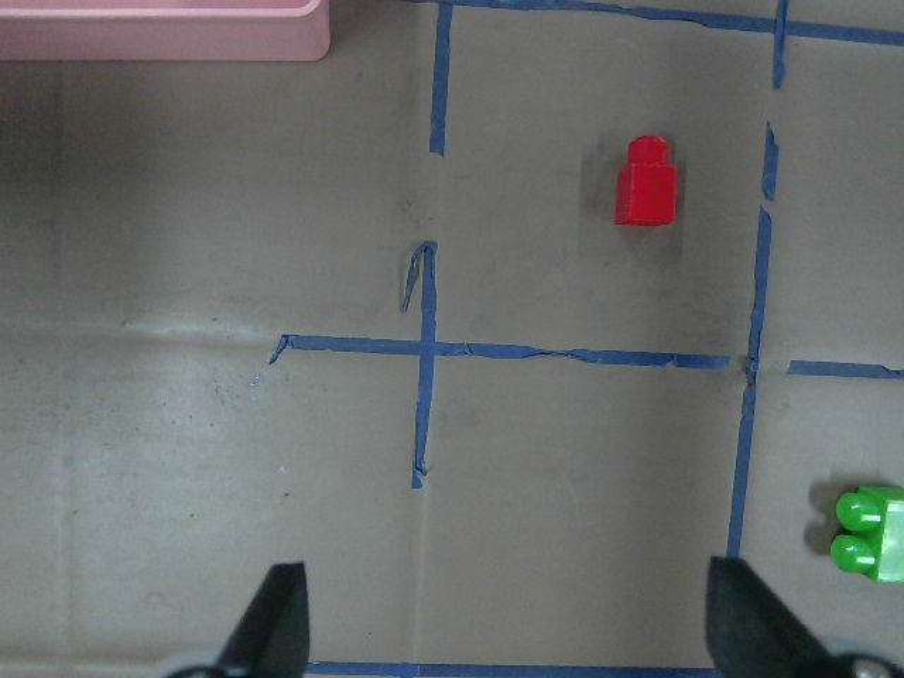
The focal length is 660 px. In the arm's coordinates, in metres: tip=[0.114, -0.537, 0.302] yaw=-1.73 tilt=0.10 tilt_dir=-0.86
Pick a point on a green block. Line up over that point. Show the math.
Green block: pixel (867, 550)
Going straight down, the gripper lands at: (445, 406)
Error right in the picture ≈ 0.302 m
Error up in the picture ≈ -0.112 m
Picture right, in the arm's axes = (cos(yaw), sin(yaw)) = (cos(-1.73), sin(-1.73)) = (-0.159, -0.987)
Picture up, in the arm's axes = (-sin(yaw), cos(yaw)) = (0.987, -0.159)
Move = error right × picture right + error up × picture up = 0.302 × (-0.159, -0.987) + (-0.112) × (0.987, -0.159) = (-0.159, -0.280) m
New position = tip + move = (0.114, -0.537) + (-0.159, -0.280) = (-0.045, -0.817) m
Length of the move = √((-0.159)² + (-0.280)²) = 0.322 m
Lined up before the move (within 0.02 m)? 0.322 ≥ 0.02, so no
